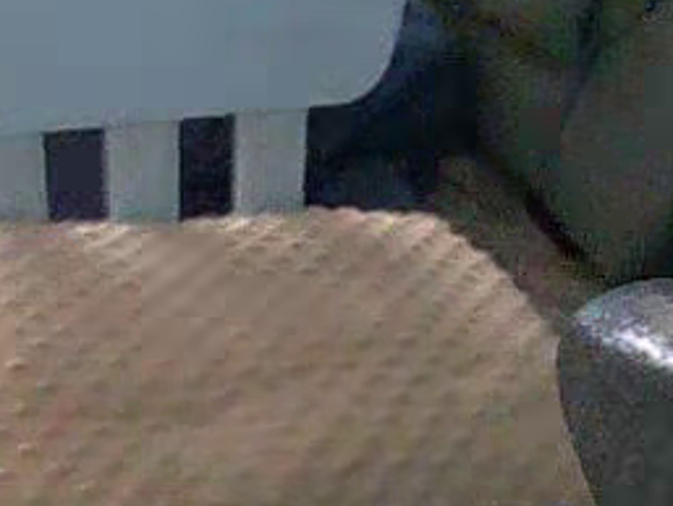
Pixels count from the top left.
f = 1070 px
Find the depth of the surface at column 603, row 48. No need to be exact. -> 45 in.
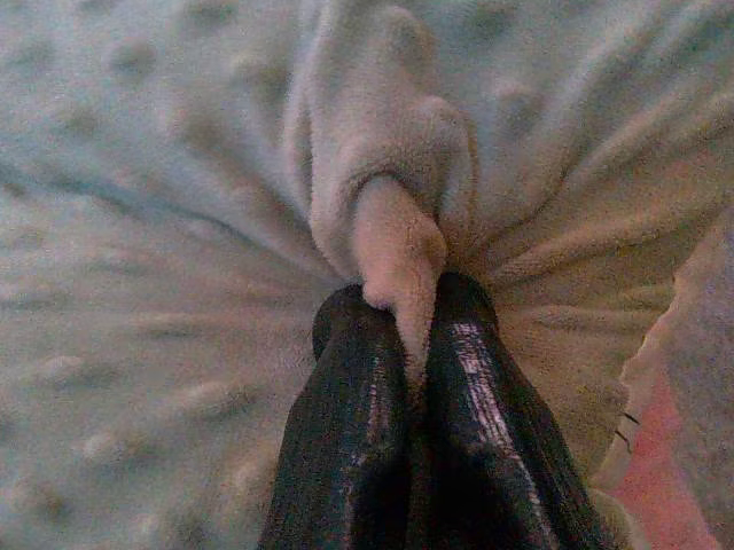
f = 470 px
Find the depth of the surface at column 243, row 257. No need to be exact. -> 4 in.
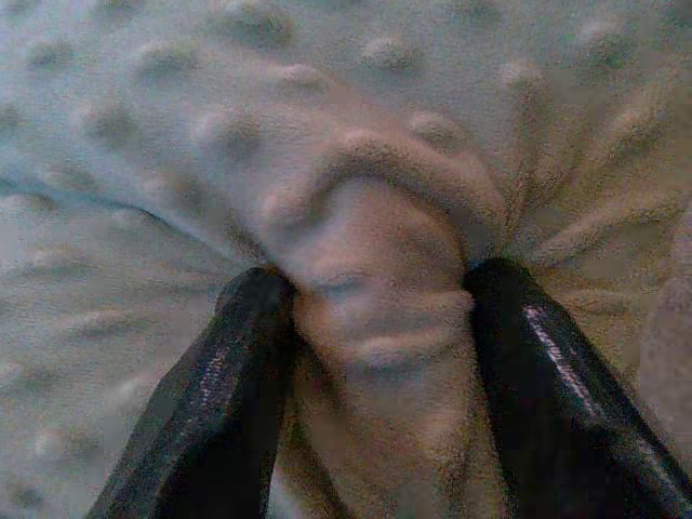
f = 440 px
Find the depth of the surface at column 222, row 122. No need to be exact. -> 3 in.
